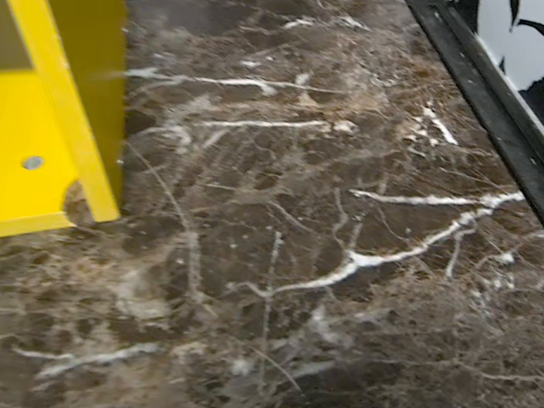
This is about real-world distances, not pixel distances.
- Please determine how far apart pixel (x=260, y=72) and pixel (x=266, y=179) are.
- Approximately 101 mm.
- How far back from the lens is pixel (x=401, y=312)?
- Approximately 249 mm.
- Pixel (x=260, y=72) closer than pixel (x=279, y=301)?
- No.
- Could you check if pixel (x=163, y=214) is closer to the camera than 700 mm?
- Yes.
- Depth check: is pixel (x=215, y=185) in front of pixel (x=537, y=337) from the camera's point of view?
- No.
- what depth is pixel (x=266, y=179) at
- Approximately 301 mm.
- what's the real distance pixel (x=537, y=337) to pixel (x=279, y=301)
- Approximately 138 mm.
